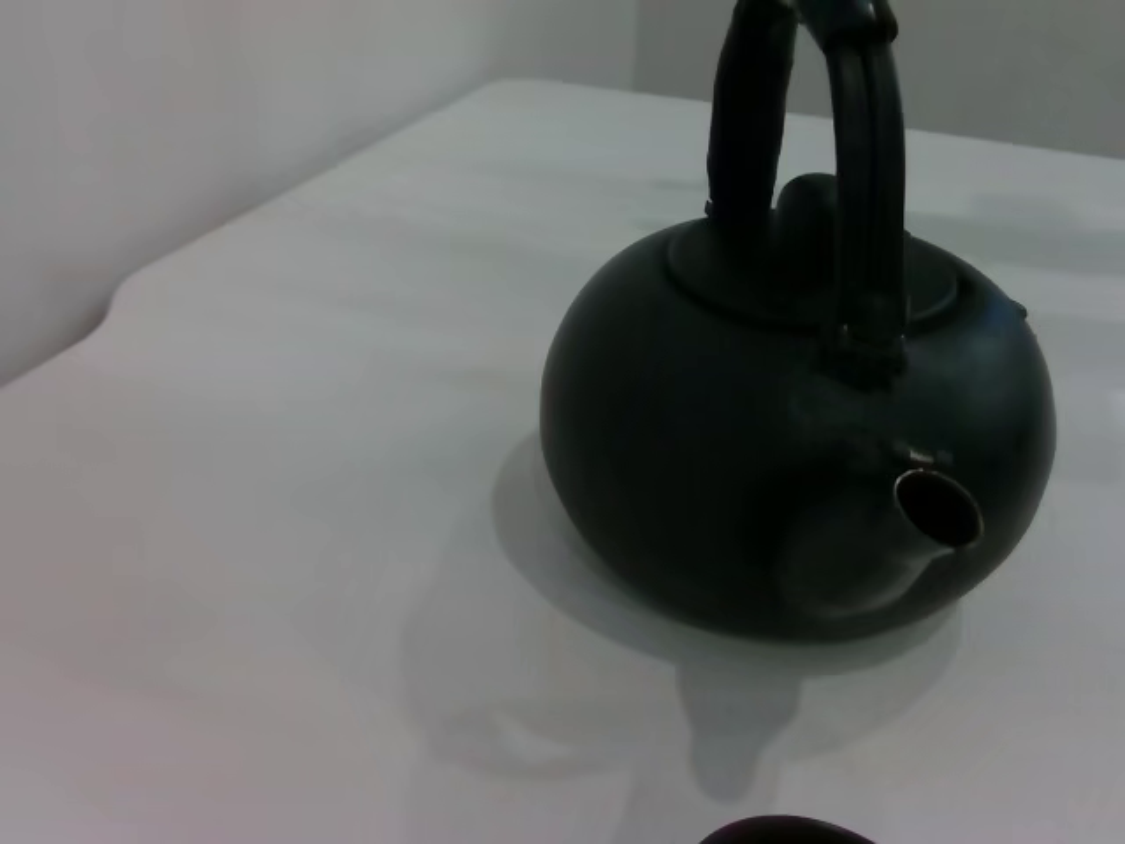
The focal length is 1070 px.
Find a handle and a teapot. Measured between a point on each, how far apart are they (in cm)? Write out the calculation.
Handle: pixel (853, 30), depth ≈ 21.8 cm
Teapot: pixel (798, 408), depth ≈ 23.2 cm
Gap across the image ≈ 7.7 cm
Depth gap = 23.2 − 21.8 = 1.4 cm
Straight-line distance = √(gap across the image² + depth gap²) = √(7.7² + 1.4²) = 7.8 cm
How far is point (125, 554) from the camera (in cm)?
31.0
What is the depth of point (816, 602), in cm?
23.2
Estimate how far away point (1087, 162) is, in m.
0.62
